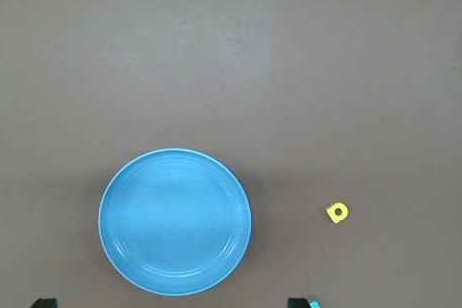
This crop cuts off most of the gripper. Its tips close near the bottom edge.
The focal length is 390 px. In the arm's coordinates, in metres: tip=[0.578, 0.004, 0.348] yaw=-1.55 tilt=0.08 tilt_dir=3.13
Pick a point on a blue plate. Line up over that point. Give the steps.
Blue plate: at (176, 221)
Spot straight below the gripper: (191, 163)
Offset right in the picture ≈ -0.022 m
Offset up in the picture ≈ -0.080 m
Picture right, in the arm's axes = (cos(yaw), sin(yaw)) = (cos(-1.55), sin(-1.55)) = (0.021, -1.000)
Picture up, in the arm's axes = (-sin(yaw), cos(yaw)) = (1.000, 0.021)
Move = offset right * picture right + offset up * picture up = -0.022 * (0.021, -1.000) + (-0.080) * (1.000, 0.021) = (-0.080, 0.020) m
Target = tip + move = (0.578, 0.004) + (-0.080, 0.020) = (0.498, 0.024) m
Length of the move = sqrt((-0.080)^2 + 0.020^2) = 0.082 m
Lined up to begin with (within 0.02 m)? 0.082 >= 0.02, so no
